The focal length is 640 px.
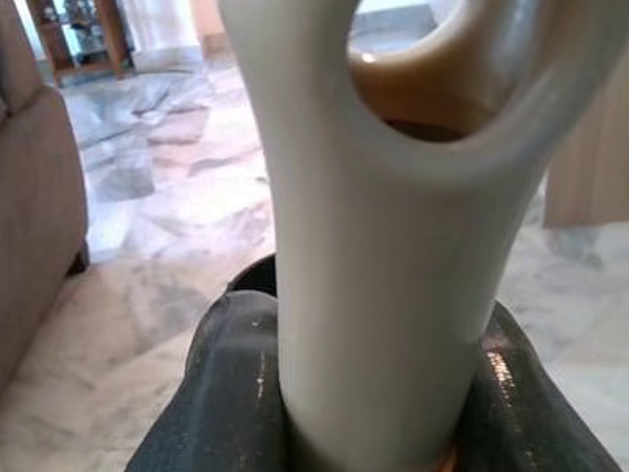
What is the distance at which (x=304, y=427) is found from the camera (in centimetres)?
6.6

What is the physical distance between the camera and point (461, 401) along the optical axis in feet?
0.213

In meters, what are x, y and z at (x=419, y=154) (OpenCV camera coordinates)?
(0.012, -0.009, 0.075)

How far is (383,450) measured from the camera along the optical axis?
0.209ft

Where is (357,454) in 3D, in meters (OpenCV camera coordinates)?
(0.004, 0.023, 0.064)

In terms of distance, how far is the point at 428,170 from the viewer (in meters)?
0.075

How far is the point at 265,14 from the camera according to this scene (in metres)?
0.068

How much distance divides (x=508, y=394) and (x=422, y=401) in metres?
0.017

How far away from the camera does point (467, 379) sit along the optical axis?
0.064 meters

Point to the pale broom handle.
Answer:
[380,282]

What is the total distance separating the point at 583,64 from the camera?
0.256ft

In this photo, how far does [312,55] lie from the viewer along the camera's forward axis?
0.070 meters
